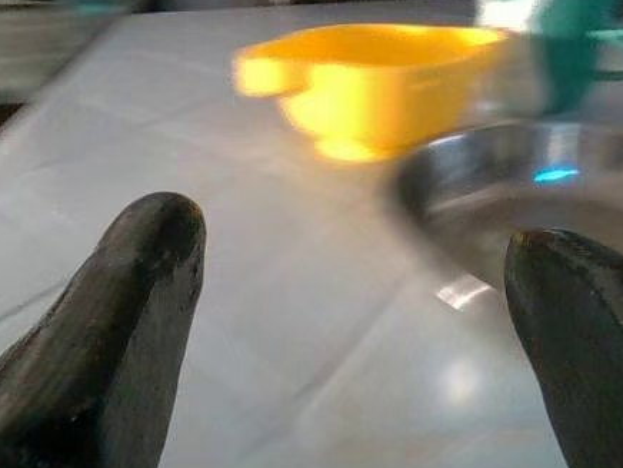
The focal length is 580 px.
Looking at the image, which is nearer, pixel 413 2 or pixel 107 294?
pixel 107 294

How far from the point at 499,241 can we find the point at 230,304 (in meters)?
0.116

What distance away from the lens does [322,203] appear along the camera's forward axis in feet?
0.943

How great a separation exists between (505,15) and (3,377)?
1.155ft

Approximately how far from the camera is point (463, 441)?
165 millimetres

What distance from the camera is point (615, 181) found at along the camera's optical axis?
26.8 cm

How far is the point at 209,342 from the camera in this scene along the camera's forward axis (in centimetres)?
20.2

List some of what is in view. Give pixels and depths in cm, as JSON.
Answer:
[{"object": "plate", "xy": [600, 216], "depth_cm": 25.8}]

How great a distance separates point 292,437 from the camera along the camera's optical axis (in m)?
0.167

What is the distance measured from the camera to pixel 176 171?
12.82 inches

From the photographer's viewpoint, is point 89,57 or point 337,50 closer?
point 337,50

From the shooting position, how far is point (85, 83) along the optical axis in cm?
48.8

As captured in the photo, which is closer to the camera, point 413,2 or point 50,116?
point 50,116

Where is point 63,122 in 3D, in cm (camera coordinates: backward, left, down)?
(-40.7, 17.5, -7.9)

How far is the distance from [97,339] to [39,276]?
197 mm

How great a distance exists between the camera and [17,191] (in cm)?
31.1

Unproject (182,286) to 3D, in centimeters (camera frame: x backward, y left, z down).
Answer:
(-9.0, 2.0, 0.8)

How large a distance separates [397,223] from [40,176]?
0.217 metres
